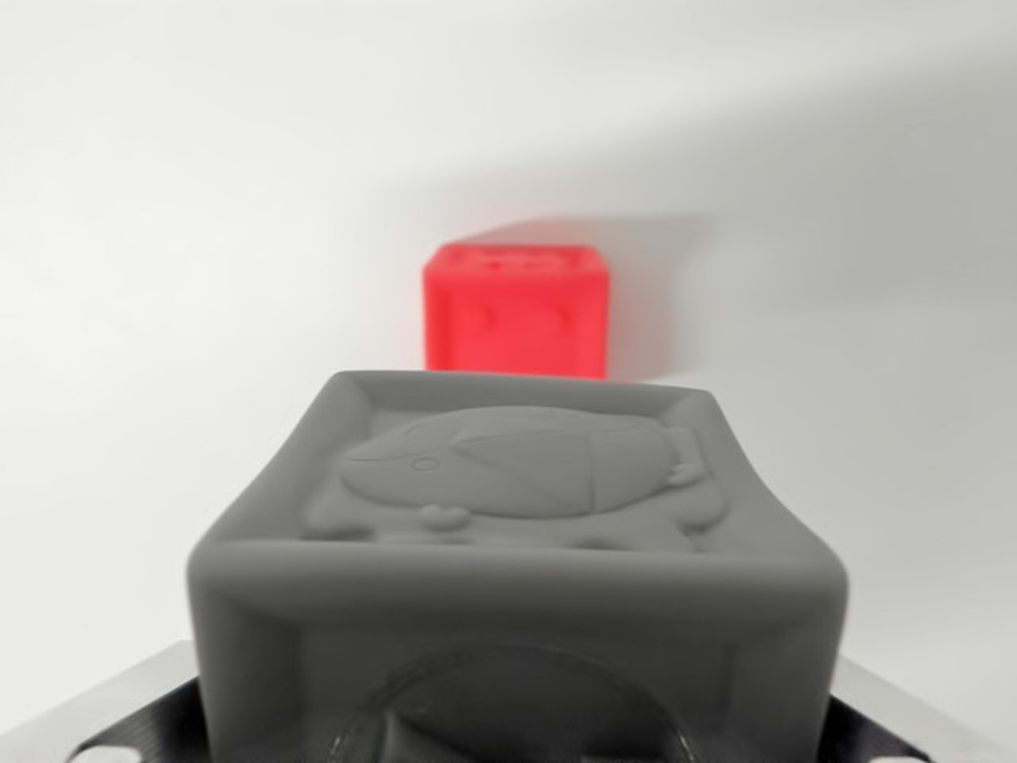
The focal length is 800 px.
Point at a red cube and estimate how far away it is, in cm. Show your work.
Position in the image: (520, 309)
Edges: (426, 306), (607, 313)
Apparent size = sqrt((607 - 426)^2 + (313 - 306)^2) = 181 px
Real size ≈ 5.2 cm
Distance from the camera = focal length * real size / apparent size = 800 * 5.2 / 181 = 23.0 cm
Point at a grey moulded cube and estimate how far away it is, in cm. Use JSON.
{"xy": [390, 628], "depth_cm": 7.3}
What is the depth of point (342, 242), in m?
0.276
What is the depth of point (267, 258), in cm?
27.7
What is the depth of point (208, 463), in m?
0.299
